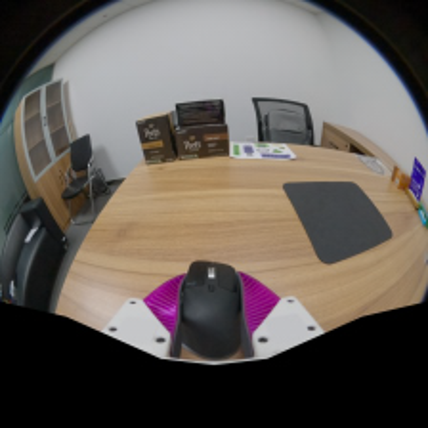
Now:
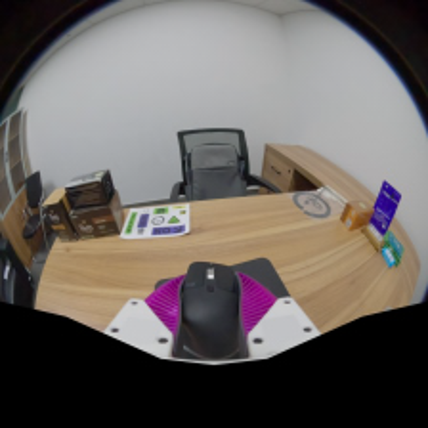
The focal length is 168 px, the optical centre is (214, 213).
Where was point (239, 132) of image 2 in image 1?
[304, 107]
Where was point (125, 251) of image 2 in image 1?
[239, 165]
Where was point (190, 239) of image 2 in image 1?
[297, 163]
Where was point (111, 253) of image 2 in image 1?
[224, 166]
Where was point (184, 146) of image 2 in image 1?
[259, 110]
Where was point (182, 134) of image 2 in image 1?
[256, 100]
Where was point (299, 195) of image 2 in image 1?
[361, 157]
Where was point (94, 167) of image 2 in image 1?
hidden
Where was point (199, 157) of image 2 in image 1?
[275, 119]
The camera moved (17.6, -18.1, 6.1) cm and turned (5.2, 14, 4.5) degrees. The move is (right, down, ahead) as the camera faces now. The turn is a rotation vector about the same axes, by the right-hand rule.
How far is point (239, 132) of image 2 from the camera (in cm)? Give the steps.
Same point in image 1: (304, 107)
Lens distortion: too large to triangulate
Depth by eye ~ 98.2 cm
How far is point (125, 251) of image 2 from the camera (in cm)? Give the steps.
Same point in image 1: (239, 165)
Lens distortion: too large to triangulate
Depth by eye ~ 36.8 cm
